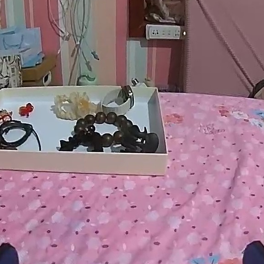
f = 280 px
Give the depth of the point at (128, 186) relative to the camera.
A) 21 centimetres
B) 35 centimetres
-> B)
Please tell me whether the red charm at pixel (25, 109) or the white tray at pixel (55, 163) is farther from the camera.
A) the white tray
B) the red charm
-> B)
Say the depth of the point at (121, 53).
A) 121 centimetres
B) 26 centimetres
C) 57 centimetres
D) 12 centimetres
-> A)
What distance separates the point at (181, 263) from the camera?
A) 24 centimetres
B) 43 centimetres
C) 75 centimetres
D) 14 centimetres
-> A)
